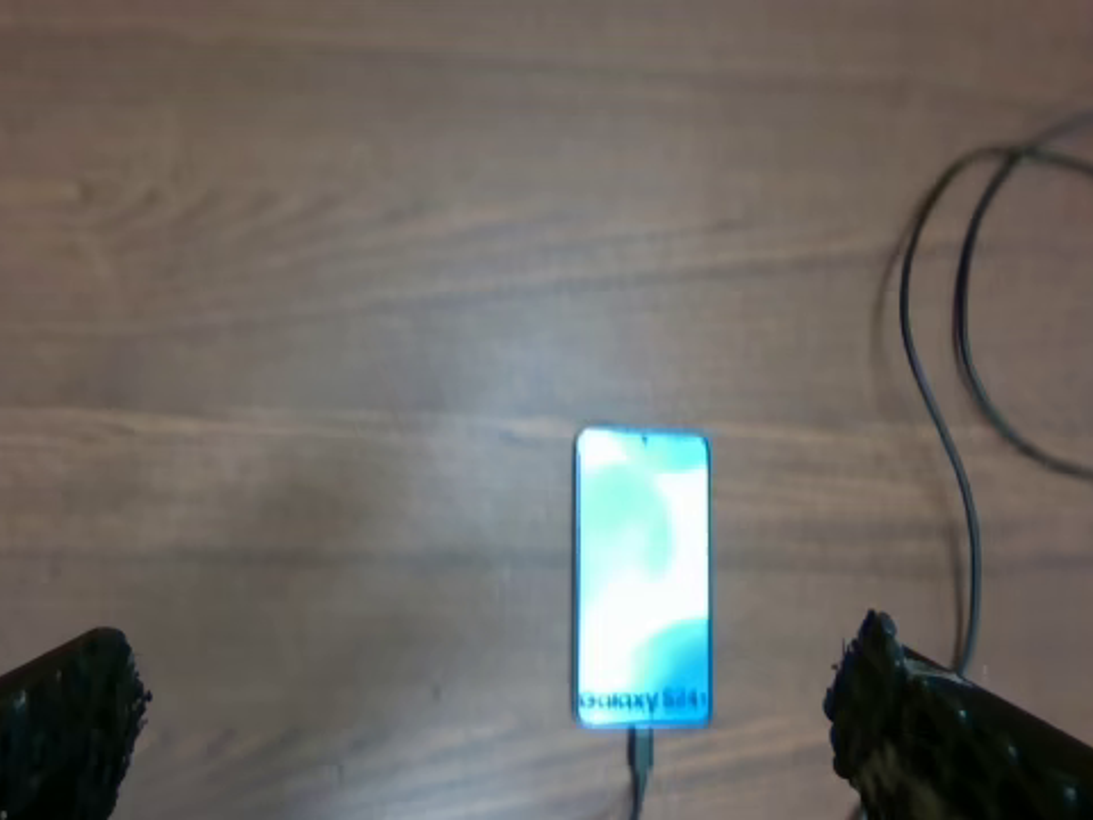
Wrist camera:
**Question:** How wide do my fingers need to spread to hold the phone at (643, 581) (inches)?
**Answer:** 3

